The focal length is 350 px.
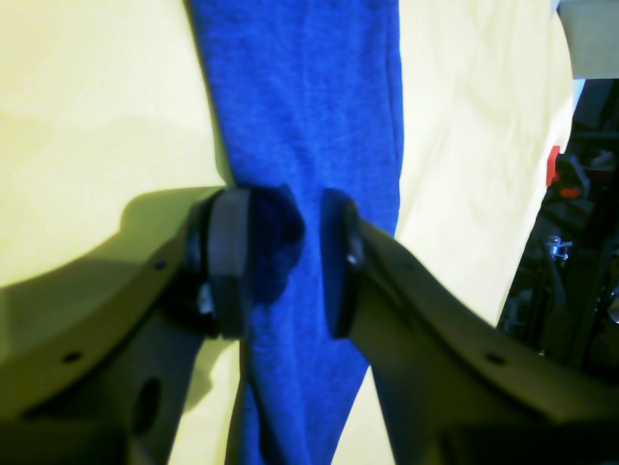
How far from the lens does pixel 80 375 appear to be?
0.169ft

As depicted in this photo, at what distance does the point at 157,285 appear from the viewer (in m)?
0.07

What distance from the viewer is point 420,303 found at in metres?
0.07

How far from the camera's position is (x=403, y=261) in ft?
0.27

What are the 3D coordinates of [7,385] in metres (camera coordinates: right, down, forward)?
(-0.043, 0.022, 0.049)

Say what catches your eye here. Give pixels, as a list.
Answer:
- sleeve (309,97)

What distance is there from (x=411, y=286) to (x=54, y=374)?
63mm

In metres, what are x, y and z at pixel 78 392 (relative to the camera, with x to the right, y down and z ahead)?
(-0.034, 0.024, 0.052)

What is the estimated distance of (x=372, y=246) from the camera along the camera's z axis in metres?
0.09

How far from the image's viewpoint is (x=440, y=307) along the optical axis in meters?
0.07

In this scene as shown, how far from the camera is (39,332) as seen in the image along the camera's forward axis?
0.301 ft

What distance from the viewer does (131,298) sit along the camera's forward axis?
0.07 metres
